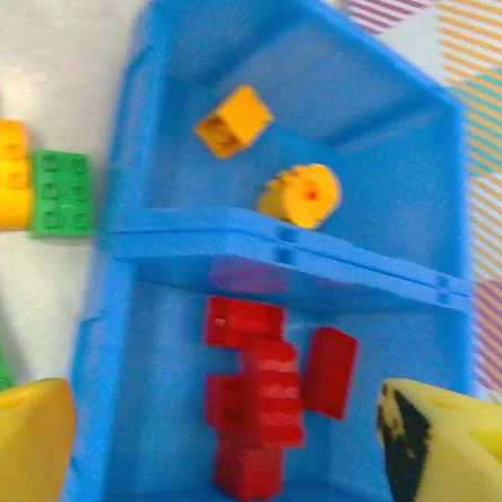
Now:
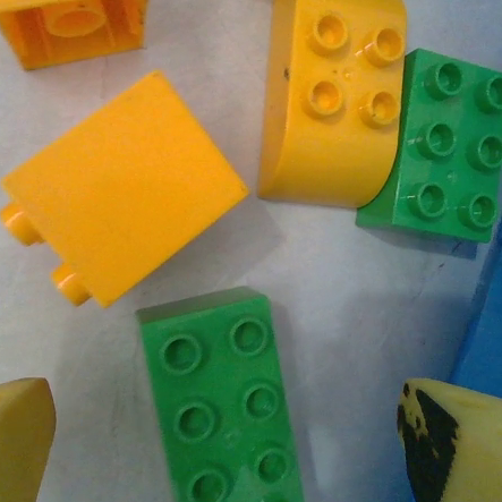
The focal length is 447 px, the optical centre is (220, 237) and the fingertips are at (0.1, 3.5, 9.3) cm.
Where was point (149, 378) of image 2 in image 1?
out of view
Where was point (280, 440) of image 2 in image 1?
out of view
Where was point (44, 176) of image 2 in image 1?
out of view
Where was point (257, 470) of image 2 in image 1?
out of view
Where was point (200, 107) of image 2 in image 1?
out of view
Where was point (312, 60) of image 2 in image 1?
out of view
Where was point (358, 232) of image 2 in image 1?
[31, 241]
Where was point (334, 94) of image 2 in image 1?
out of view
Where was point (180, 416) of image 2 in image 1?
out of view
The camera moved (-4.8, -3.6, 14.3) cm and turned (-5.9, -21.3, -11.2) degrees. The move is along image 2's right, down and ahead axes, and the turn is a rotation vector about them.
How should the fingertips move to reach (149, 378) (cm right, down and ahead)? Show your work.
Same point in image 1: out of view, so can't triangulate
Depth by eye ≈ 10.1 cm
Right of the camera = (x - centre x) × depth / focal length = (149 - 220) × 10.1 / 447 = -1.6 cm
Down from the camera = (y - centre y) × depth / focal length = (378 - 237) × 10.1 / 447 = 3.2 cm
Offset = (right, down, depth) - fingertips = (-1.6, 3.2, 10.1) - (0.1, 3.5, 9.3) = (-1.7, -0.3, 0.8) cm
Would closing now pinch that exact spot? maybe
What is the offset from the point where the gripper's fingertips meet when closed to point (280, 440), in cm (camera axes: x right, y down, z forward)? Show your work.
Same point in image 1: out of view, so can't triangulate
Depth by eye ≈ 10.9 cm
Right of the camera = (x - centre x) × depth / focal length = (280 - 220) × 10.9 / 447 = 1.5 cm
Down from the camera = (y - centre y) × depth / focal length = (440 - 237) × 10.9 / 447 = 5.0 cm
Offset = (right, down, depth) - fingertips = (1.5, 5.0, 10.9) - (0.1, 3.5, 9.3) = (1.4, 1.5, 1.6) cm
Would closing now pinch that exact spot? no
